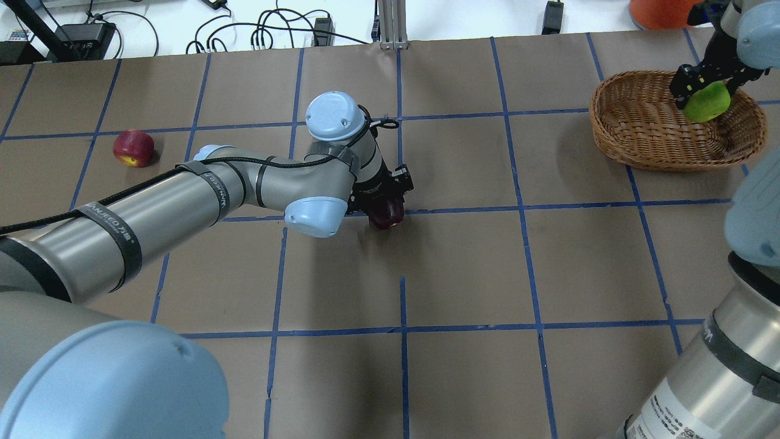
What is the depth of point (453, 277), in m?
0.824
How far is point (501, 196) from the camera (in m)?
0.886
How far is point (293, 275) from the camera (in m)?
0.839
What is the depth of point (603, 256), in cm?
82.7
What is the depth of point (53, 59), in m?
1.154
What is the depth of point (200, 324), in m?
0.808
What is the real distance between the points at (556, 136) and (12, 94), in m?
1.351
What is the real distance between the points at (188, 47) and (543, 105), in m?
0.966
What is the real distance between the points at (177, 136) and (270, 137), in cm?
22.2
